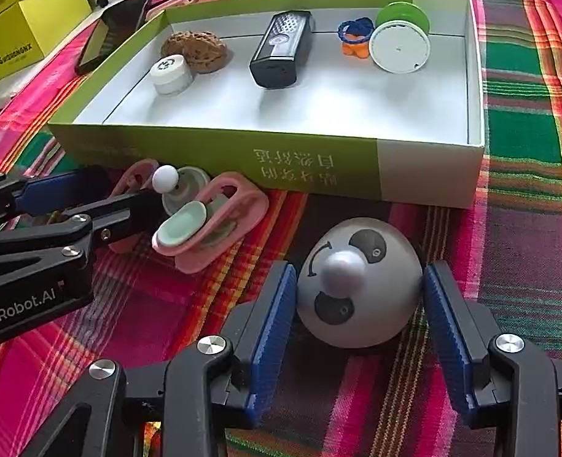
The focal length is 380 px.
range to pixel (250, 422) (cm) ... 7.2
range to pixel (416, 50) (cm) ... 17.6
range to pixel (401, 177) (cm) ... 13.1
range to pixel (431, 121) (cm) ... 16.8
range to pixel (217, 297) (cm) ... 14.8
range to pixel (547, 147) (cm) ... 14.2
